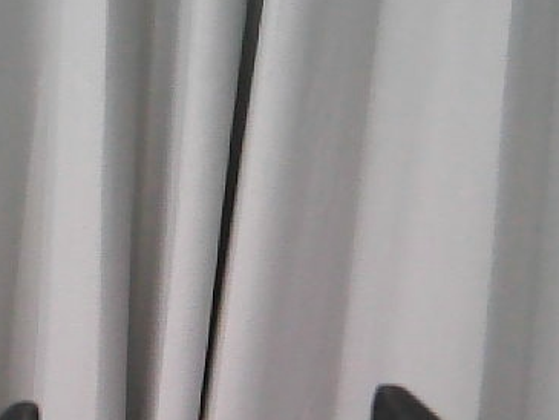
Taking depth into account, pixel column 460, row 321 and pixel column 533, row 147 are 0.151 metres apart.
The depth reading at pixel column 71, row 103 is 0.607 metres.
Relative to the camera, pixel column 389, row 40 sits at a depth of 0.640 metres.
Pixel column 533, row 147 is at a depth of 0.640 metres.
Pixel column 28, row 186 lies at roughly 0.657 metres from the camera.
